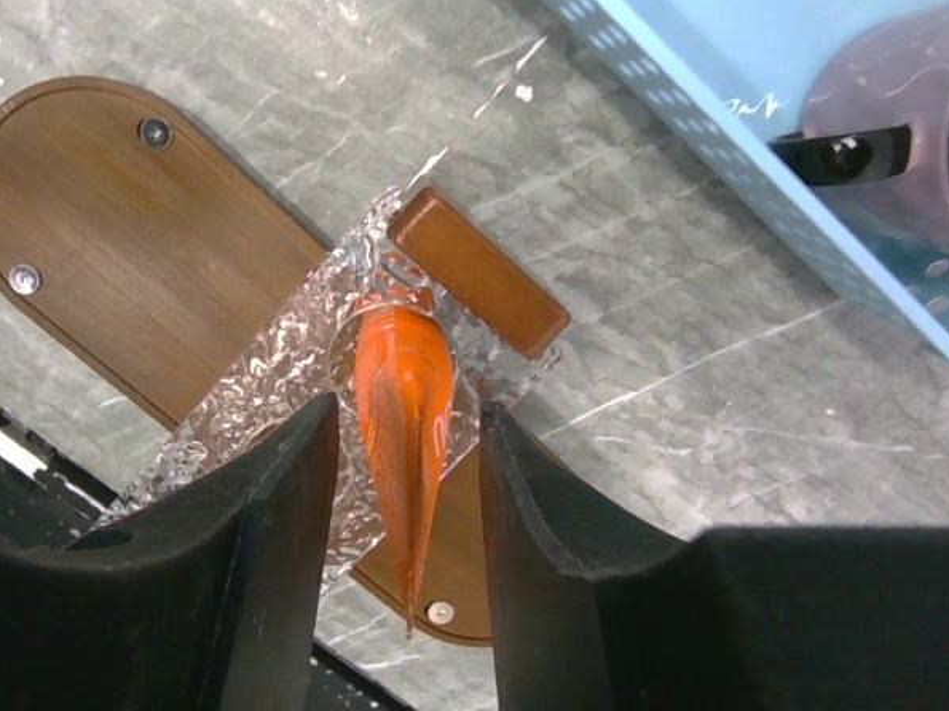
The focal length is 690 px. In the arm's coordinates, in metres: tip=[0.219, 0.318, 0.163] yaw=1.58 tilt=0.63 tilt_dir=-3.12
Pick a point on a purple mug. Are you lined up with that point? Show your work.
Purple mug: pixel (943, 153)
Where the gripper would land if lowered straight down: (406, 403)
Gap right in the picture: about 0.152 m
Gap up in the picture: about 0.054 m
Picture right, in the arm's axes = (cos(yaw), sin(yaw)) = (cos(1.58), sin(1.58)) = (-0.009, 1.000)
Picture up, in the arm's axes = (-sin(yaw), cos(yaw)) = (-1.000, -0.009)
Move = gap right * picture right + gap up * picture up = 0.152 * (-0.009, 1.000) + 0.054 * (-1.000, -0.009) = (-0.055, 0.152) m
Goal = tip + move = (0.219, 0.318) + (-0.055, 0.152) = (0.164, 0.470) m
Length of the move = sqrt((-0.055)^2 + 0.152^2) = 0.162 m
Lined up (within 0.02 m)? 0.162 >= 0.02, so no
